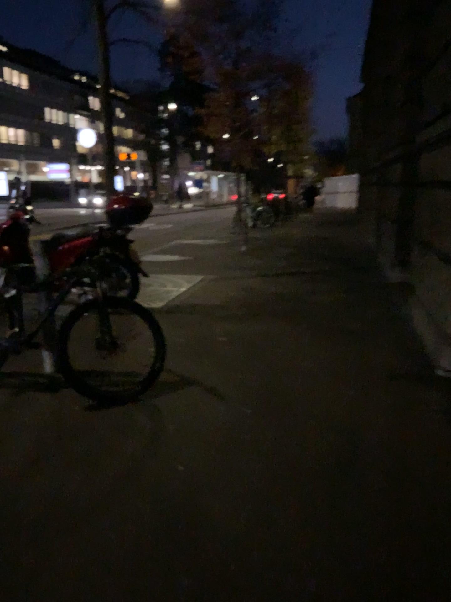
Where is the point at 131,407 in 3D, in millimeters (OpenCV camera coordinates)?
(-552, 667, 2992)

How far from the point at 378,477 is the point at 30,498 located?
1523mm

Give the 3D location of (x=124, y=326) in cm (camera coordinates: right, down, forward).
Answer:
(-83, 27, 418)

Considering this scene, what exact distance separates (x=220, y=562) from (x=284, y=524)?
32 cm

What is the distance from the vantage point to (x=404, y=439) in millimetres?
2594

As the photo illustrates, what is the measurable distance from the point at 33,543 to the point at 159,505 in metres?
0.49

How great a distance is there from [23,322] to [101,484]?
156 cm

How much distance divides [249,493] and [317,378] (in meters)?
1.38

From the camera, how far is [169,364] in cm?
370

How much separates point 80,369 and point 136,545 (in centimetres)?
188

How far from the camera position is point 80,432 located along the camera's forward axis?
2.68 meters

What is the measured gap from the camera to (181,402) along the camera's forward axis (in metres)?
3.06

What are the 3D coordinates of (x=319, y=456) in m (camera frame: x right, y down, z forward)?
(0.46, 0.79, 2.45)

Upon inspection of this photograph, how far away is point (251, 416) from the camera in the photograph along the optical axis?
2877 mm

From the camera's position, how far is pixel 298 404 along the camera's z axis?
9.92 feet

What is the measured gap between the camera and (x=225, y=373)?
3.51m

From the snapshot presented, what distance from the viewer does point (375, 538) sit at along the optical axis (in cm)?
189

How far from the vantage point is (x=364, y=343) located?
4.13m
